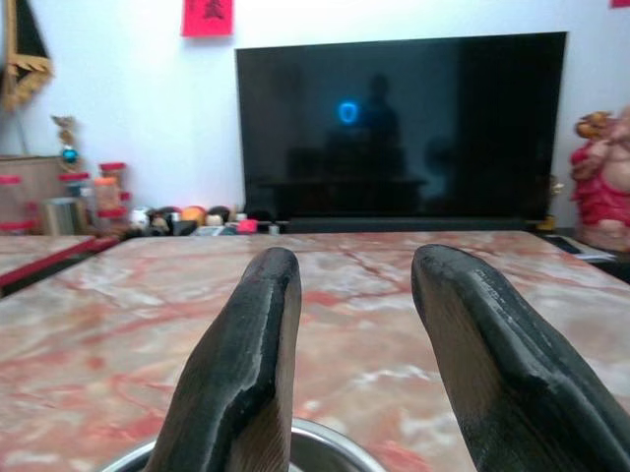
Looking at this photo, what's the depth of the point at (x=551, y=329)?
It's 64 millimeters away.
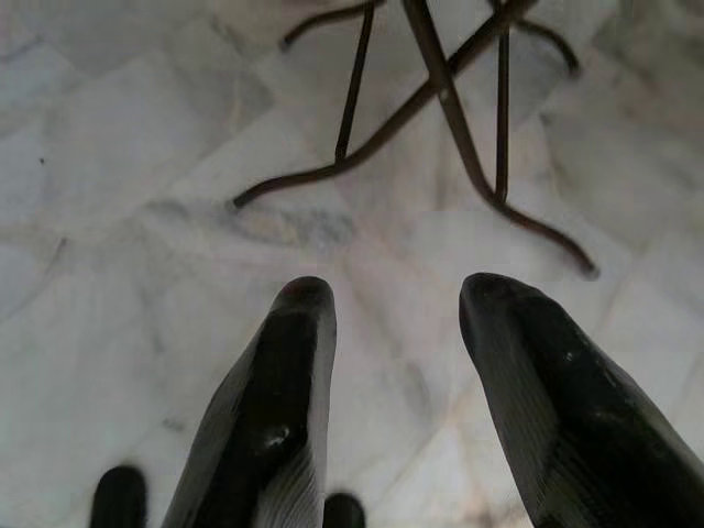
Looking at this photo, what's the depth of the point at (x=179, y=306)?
It's 728 millimeters away.
